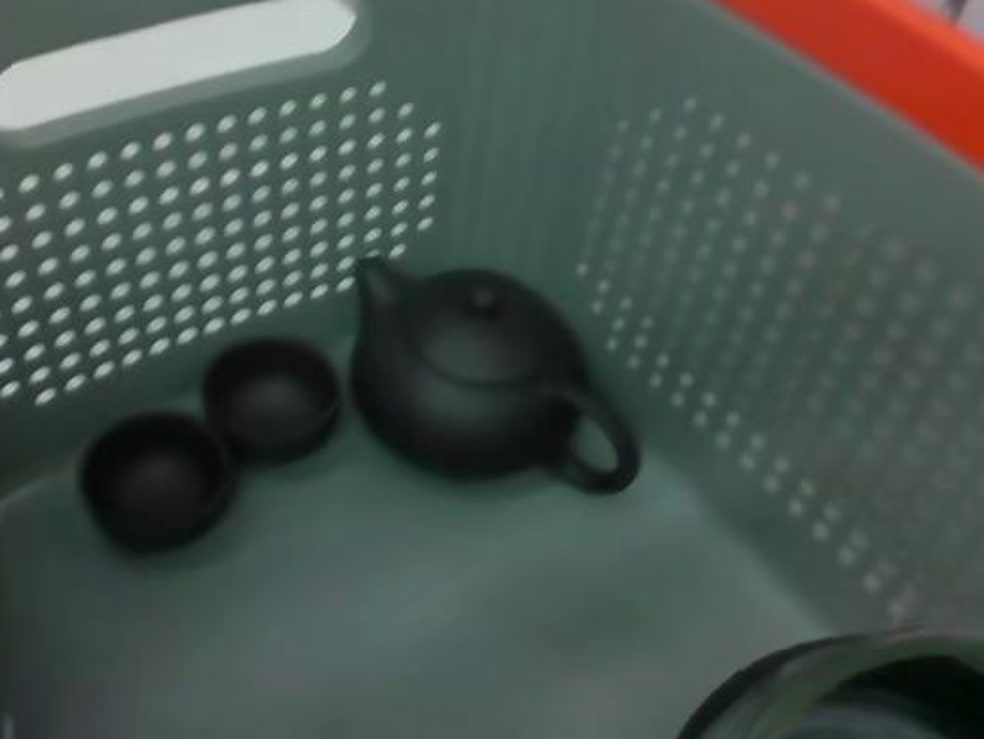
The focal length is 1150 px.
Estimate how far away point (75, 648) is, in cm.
35.4
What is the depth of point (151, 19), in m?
0.309
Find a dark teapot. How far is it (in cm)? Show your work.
Pixel: (466, 369)
Edges: (487, 476), (508, 277)
Apparent span = √((508 - 487)² + (476 - 277)²) = 200 px
Real span ≈ 7.2 cm
Distance from the camera = focal length × real span / apparent span = 1150 × 7.2 / 200 = 41.4 cm
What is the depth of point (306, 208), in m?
0.387
